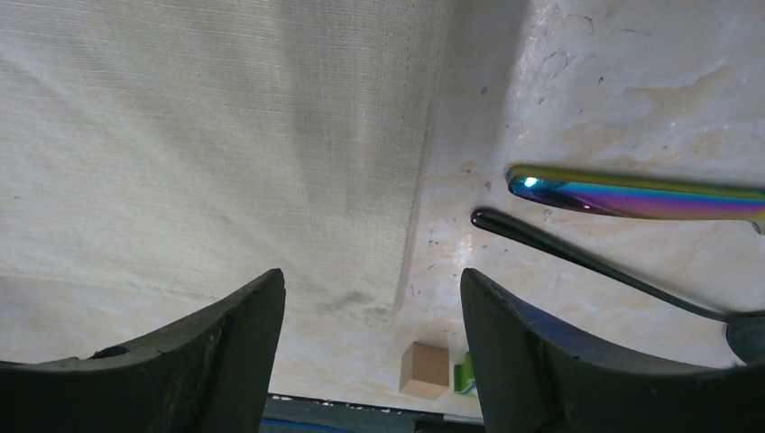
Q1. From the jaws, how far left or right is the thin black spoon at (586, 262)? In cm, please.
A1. Right: 9.7 centimetres

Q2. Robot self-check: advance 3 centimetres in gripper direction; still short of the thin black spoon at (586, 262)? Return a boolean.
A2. False

